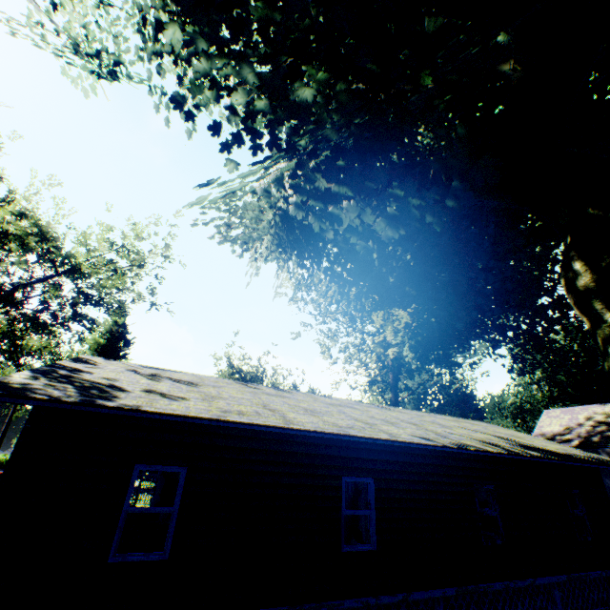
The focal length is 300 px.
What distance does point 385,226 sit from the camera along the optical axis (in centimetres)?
724

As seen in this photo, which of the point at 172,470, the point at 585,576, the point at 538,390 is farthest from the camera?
the point at 538,390

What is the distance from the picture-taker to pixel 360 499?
37.7 ft

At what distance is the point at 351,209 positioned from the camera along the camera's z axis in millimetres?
7516

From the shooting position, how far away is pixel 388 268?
9.96 meters

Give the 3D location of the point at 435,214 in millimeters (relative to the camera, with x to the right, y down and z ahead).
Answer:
(2783, -1926, 6523)

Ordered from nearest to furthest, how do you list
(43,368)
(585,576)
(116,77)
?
(43,368) < (116,77) < (585,576)

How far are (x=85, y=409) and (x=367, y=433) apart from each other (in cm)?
614

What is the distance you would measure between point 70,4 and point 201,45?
348 inches

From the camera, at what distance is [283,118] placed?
388 centimetres

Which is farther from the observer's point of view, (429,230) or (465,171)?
(429,230)

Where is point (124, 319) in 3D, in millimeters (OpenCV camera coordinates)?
(-17581, 1438, 29688)

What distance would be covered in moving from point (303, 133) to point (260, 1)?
1590 mm

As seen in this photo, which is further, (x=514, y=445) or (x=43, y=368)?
(x=514, y=445)

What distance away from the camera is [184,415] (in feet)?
19.3

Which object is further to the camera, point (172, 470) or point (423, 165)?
point (423, 165)

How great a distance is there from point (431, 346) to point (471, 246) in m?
4.46

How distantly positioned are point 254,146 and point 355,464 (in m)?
8.14

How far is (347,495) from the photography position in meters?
12.2

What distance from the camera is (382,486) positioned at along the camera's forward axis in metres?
8.52

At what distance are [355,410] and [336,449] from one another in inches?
135

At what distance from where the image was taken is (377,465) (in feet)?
28.6

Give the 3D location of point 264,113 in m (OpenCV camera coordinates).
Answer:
(-0.52, -2.45, 3.91)
